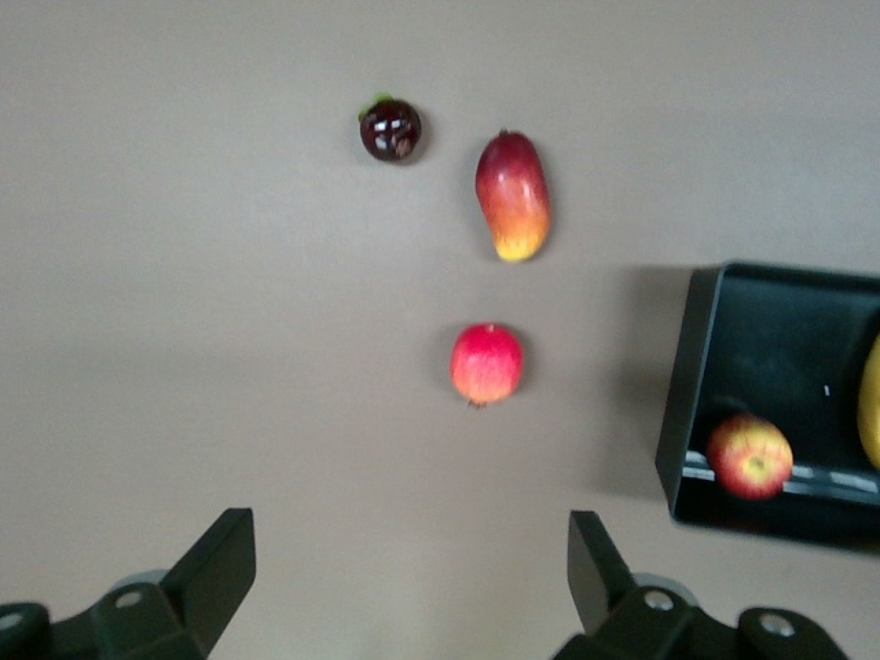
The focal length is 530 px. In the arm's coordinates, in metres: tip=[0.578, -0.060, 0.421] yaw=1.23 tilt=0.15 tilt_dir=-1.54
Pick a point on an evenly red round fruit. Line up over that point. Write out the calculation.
Evenly red round fruit: at (487, 363)
Where the gripper would land: (486, 347)
Gap right in the picture ≈ 0.001 m
Gap up in the picture ≈ -0.015 m
Picture right, in the arm's axes = (cos(yaw), sin(yaw)) = (cos(1.23), sin(1.23)) = (0.334, 0.942)
Picture up, in the arm's axes = (-sin(yaw), cos(yaw)) = (-0.942, 0.334)
Move = gap right · picture right + gap up · picture up = 0.001 · (0.334, 0.942) + (-0.015) · (-0.942, 0.334) = (0.014, -0.004) m
New position = tip + move = (0.578, -0.060) + (0.014, -0.004) = (0.592, -0.064) m
Length of the move = √(0.014² + (-0.004)²) = 0.015 m
Lined up already (within 0.02 m)? 0.015 < 0.02, so yes
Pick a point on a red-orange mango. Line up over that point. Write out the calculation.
Red-orange mango: at (513, 194)
Where the gripper would land: (486, 347)
Gap right in the picture ≈ 0.026 m
Gap up in the picture ≈ 0.144 m
Picture right, in the arm's axes = (cos(yaw), sin(yaw)) = (cos(1.23), sin(1.23)) = (0.334, 0.942)
Picture up, in the arm's axes = (-sin(yaw), cos(yaw)) = (-0.942, 0.334)
Move = gap right · picture right + gap up · picture up = 0.026 · (0.334, 0.942) + 0.144 · (-0.942, 0.334) = (-0.127, 0.073) m
New position = tip + move = (0.578, -0.060) + (-0.127, 0.073) = (0.451, 0.013) m
Length of the move = √((-0.127)² + 0.073²) = 0.146 m
Lined up already (within 0.02 m)? 0.146 ≥ 0.02, so no
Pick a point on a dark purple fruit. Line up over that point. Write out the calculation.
Dark purple fruit: at (392, 131)
Where the gripper would land: (486, 347)
Gap right in the picture ≈ -0.088 m
Gap up in the picture ≈ 0.207 m
Picture right, in the arm's axes = (cos(yaw), sin(yaw)) = (cos(1.23), sin(1.23)) = (0.334, 0.942)
Picture up, in the arm's axes = (-sin(yaw), cos(yaw)) = (-0.942, 0.334)
Move = gap right · picture right + gap up · picture up = -0.088 · (0.334, 0.942) + 0.207 · (-0.942, 0.334) = (-0.224, -0.014) m
New position = tip + move = (0.578, -0.060) + (-0.224, -0.014) = (0.354, -0.074) m
Length of the move = √((-0.224)² + (-0.014)²) = 0.224 m
Lined up already (within 0.02 m)? 0.224 ≥ 0.02, so no
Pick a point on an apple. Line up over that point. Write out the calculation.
Apple: at (751, 457)
Where the gripper would land: (486, 347)
Gap right in the picture ≈ 0.248 m
Gap up in the picture ≈ -0.103 m
Picture right, in the arm's axes = (cos(yaw), sin(yaw)) = (cos(1.23), sin(1.23)) = (0.334, 0.942)
Picture up, in the arm's axes = (-sin(yaw), cos(yaw)) = (-0.942, 0.334)
Move = gap right · picture right + gap up · picture up = 0.248 · (0.334, 0.942) + (-0.103) · (-0.942, 0.334) = (0.180, 0.199) m
New position = tip + move = (0.578, -0.060) + (0.180, 0.199) = (0.758, 0.139) m
Length of the move = √(0.180² + 0.199²) = 0.268 m
Lined up already (within 0.02 m)? 0.268 ≥ 0.02, so no
